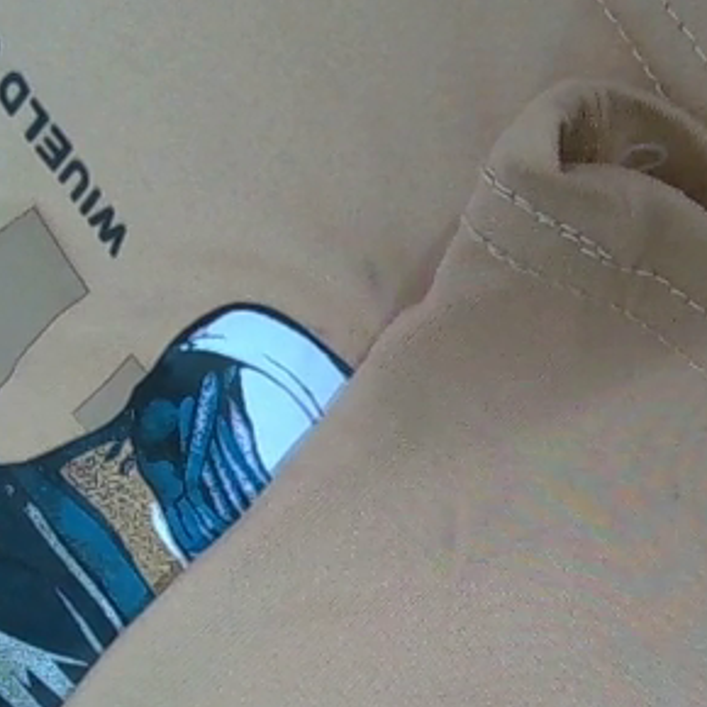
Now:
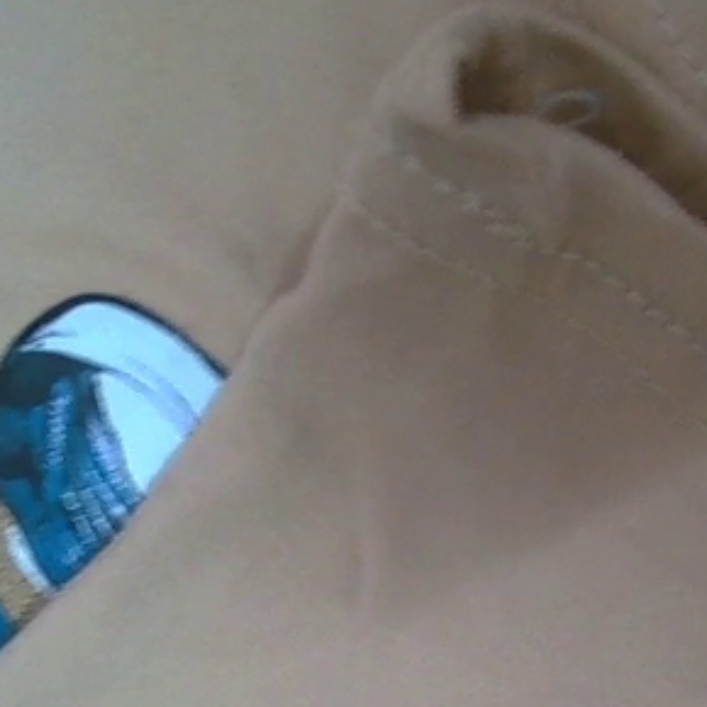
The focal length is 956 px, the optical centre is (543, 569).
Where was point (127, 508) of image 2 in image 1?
[256, 487]
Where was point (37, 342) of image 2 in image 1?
[191, 343]
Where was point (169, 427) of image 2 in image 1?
[297, 416]
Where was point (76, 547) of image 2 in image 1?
[210, 519]
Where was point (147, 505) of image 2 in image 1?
[272, 486]
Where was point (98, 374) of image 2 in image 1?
[240, 370]
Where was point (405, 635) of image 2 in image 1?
[493, 594]
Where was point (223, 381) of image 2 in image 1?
[347, 378]
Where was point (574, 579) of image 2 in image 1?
[639, 544]
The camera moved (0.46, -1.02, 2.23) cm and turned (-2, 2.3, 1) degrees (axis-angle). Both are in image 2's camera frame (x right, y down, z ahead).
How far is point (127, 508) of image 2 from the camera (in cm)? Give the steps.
In image 1: (256, 487)
Lens distortion: small
Corrected for the turn = (256, 487) rotated by (2, -2.3, -1) degrees = (211, 457)
Parallax in x = 211 - 127 = 84 px
Pixels from centre = 211 - 543 = -332 px
Depth = (focal length × move right - pixels from centre × move ahead) / parallax = (956 × 0.46 - (-332) × 2.23) / 84 = (439.76 - (-740.36)) / 84 = 1180.12 / 84 = 14.0 cm
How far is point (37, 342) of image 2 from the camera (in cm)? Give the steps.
In image 1: (191, 343)
Lens distortion: small
Corrected for the turn = (191, 343) rotated by (2, -2.3, -1) degrees = (139, 310)
Parallax in x = 139 - 37 = 102 px
Pixels from centre = 139 - 543 = -404 px
Depth = (focal length × move right - pixels from centre × move ahead) / parallax = (956 × 0.46 - (-404) × 2.23) / 102 = (439.76 - (-900.92)) / 102 = 1340.68 / 102 = 13.1 cm
